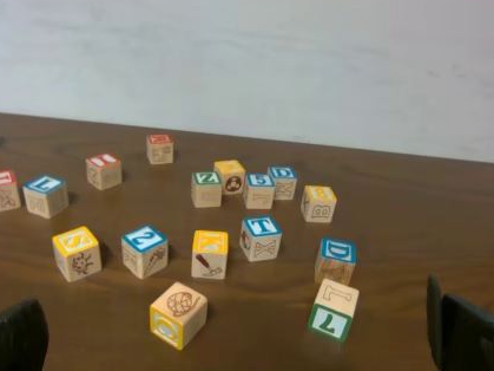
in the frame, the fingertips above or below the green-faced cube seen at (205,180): Below.
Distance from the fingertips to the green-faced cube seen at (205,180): 34 centimetres.
